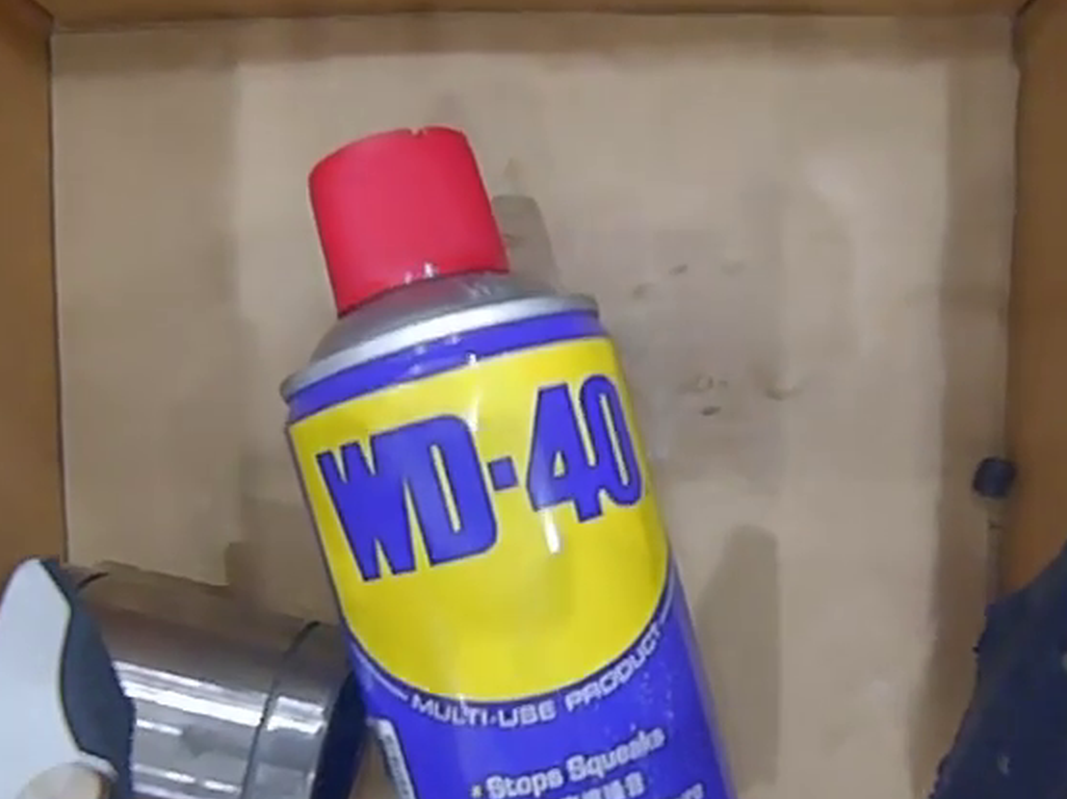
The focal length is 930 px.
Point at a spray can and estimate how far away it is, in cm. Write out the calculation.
Location: (468, 459)
Endpoints: (355, 663), (674, 574)
Span in pixels = sqrt((674 - 355)**2 + (663 - 574)**2) = 331 px
Real span ~ 5.8 cm
Distance = focal length * real span / span in pixels = 930 * 5.8 / 331 = 16.3 cm
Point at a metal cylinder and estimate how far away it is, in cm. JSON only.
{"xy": [245, 699], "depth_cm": 18.1}
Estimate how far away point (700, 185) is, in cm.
20.4
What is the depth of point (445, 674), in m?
0.155
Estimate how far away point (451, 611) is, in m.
0.153
